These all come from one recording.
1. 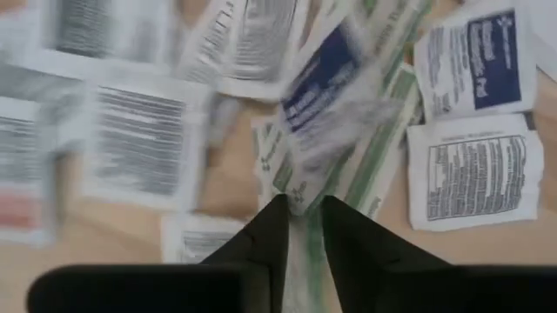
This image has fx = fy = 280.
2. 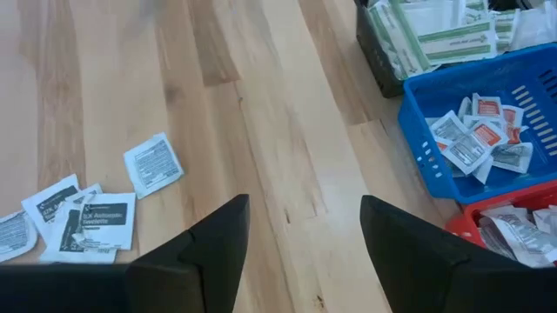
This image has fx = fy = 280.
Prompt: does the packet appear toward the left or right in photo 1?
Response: Right.

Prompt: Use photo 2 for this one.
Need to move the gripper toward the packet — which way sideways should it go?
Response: Right.

